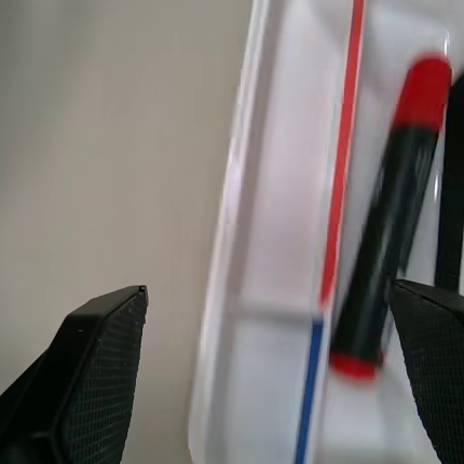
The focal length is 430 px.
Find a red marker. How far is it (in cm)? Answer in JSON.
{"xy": [409, 151], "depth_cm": 15.4}
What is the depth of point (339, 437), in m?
0.143
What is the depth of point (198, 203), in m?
0.148
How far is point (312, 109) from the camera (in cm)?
15.6
